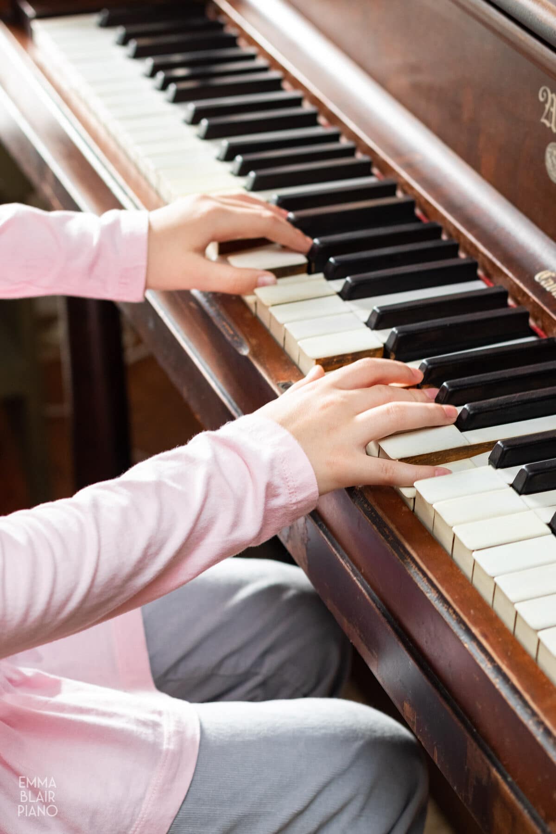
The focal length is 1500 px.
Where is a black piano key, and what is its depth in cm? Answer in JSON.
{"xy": [458, 333], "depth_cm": 86.2}
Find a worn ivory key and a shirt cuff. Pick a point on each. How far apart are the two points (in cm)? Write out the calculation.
Worn ivory key: at (493, 535), depth ≈ 72.7 cm
Shirt cuff: at (279, 467), depth ≈ 76.9 cm
Offset in the image plane ≈ 10.8 cm
Depth offset = 76.9 − 72.7 = 4.2 cm
Distance = √(offset in the image plane² + depth offset²) = √(10.8² + 4.2²) = 11.6 cm
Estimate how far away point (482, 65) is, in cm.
93.1
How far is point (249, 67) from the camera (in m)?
1.143
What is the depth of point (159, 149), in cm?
104.3
